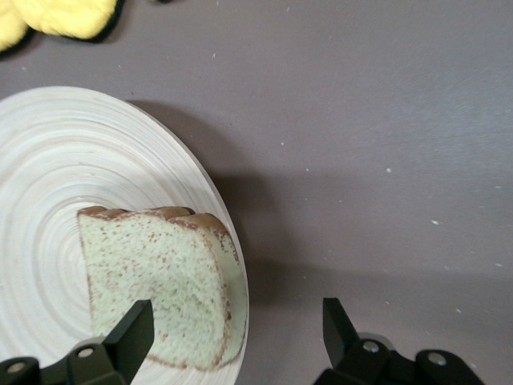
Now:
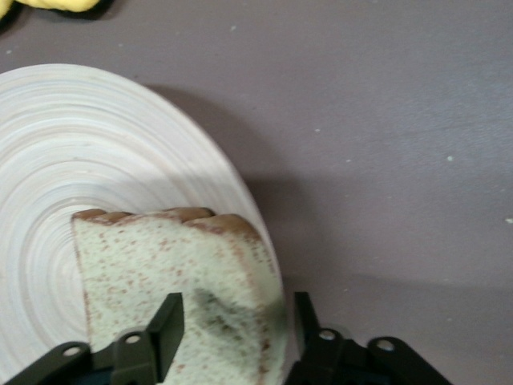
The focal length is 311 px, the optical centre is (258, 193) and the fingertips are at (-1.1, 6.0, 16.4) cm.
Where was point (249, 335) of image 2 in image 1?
[216, 309]
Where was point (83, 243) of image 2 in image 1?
[87, 234]
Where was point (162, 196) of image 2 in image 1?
[152, 196]
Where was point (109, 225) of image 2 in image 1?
[108, 220]
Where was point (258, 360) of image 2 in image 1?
[223, 329]
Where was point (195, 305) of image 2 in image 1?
[176, 286]
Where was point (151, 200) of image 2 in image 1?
[144, 199]
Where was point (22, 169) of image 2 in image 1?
[36, 171]
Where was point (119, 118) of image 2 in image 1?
[116, 132]
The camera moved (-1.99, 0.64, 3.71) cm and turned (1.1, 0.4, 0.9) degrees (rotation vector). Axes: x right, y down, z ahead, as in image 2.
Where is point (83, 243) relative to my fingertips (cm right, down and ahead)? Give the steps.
Same point in image 1: (87, 234)
Lens distortion: small
With the camera's turn undone = (87, 234) rotated by (-1.1, -0.4, -0.9) degrees = (84, 243)
Parallax in x = 84 - 83 = 1 px, too small to triangulate
Estimated depth: about 18.3 cm
Right of the camera = (x - centre x) * depth / focal length = (83 - 258) * 18.3 / 311 = -10.3 cm
Down from the camera = (y - centre y) * depth / focal length = (243 - 193) * 18.3 / 311 = 2.9 cm
Offset = (right, down, depth) - fingertips = (-10.3, 2.9, 18.3) - (-1.1, 6.0, 16.4) = (-9.2, -3.1, 1.9) cm
Between the fingers? no
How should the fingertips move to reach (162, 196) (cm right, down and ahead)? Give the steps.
Same point in image 1: (152, 196)
Lens distortion: small
With the camera's turn undone = (152, 196) rotated by (-1.1, -0.4, -0.9) degrees = (150, 204)
Parallax in x = 150 - 162 = -12 px
Pixels from centre = 150 - 258 = -108 px
Depth = (focal length * move right - pixels from centre * move ahead) / parallax = (311 * (-1.99) - (-108) * 3.71) / (-12) = (-618.89 - (-400.68)) / (-12) = -218.21 / (-12) = 18.2 cm
Right of the camera = (x - centre x) * depth / focal length = (162 - 258) * 18.2 / 311 = -5.6 cm
Down from the camera = (y - centre y) * depth / focal length = (196 - 193) * 18.2 / 311 = 0.2 cm
Offset = (right, down, depth) - fingertips = (-5.6, 0.2, 18.2) - (-1.1, 6.0, 16.4) = (-4.5, -5.8, 1.8) cm
Between the fingers? no
